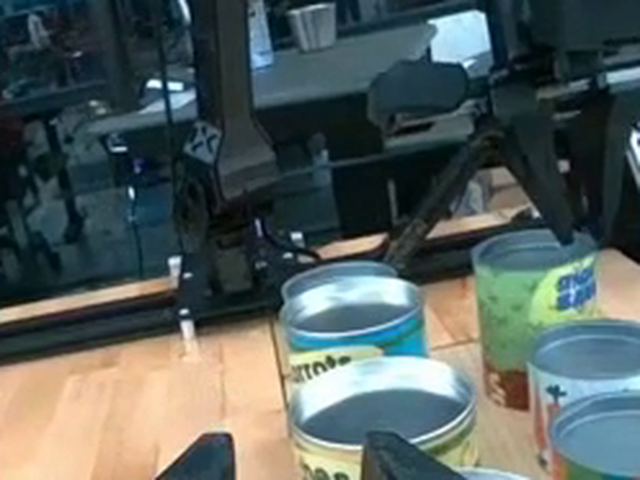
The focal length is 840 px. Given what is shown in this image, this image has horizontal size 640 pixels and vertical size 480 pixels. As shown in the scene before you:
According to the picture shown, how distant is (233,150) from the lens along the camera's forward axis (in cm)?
73.3

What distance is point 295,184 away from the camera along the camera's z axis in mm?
1180

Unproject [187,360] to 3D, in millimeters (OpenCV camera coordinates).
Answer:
(-120, 108, 735)

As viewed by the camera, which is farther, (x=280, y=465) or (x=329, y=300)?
(x=280, y=465)

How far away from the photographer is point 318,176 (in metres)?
1.185

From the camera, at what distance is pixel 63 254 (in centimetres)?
345.7

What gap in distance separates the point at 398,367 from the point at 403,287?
0.275 feet

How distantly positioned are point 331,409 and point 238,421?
305 mm

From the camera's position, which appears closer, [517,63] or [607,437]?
[607,437]

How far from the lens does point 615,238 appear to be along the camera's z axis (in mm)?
825

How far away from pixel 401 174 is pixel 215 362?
539 mm

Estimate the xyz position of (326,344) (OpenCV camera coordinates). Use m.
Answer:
(0.002, 0.047, 0.374)

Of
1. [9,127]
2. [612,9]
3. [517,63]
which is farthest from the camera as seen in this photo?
[9,127]

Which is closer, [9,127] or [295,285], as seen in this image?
[295,285]

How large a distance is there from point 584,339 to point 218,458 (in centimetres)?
37.4

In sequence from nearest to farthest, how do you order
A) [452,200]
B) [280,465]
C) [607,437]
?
[607,437] < [280,465] < [452,200]

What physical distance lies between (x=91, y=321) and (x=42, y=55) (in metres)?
2.913

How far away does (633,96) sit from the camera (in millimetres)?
450

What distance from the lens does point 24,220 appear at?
341.5 centimetres

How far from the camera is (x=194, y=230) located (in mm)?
778

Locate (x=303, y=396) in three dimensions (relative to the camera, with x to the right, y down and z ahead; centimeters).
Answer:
(-0.7, 6.1, 32.3)

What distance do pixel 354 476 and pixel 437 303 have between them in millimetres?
499

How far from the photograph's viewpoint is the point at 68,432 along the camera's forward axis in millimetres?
634
